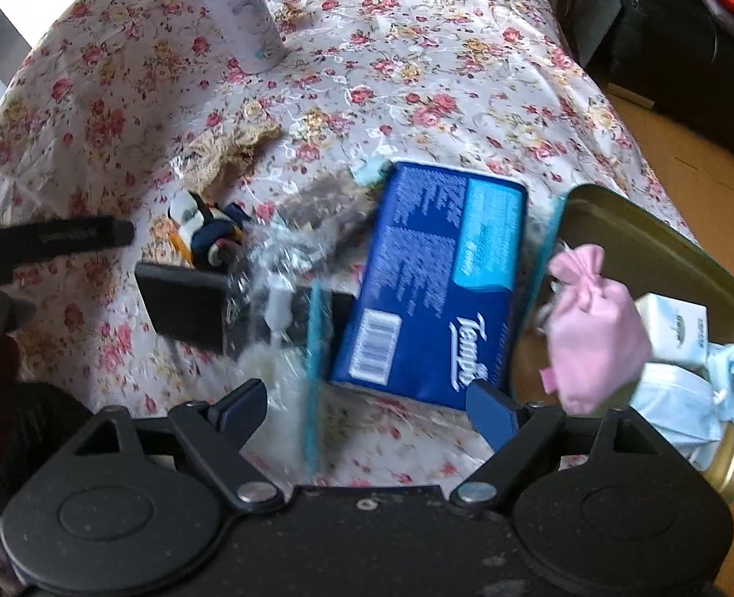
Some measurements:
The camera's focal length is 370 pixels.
Of point column 561, row 34 and point column 527, row 179, the one nearer the lens is point column 527, row 179.
In camera coordinates, point column 509, row 383 has a depth of 0.22 meters.
Comparing how far point column 661, row 94 and point column 173, row 422 are from the camera, the nearer is point column 173, row 422.
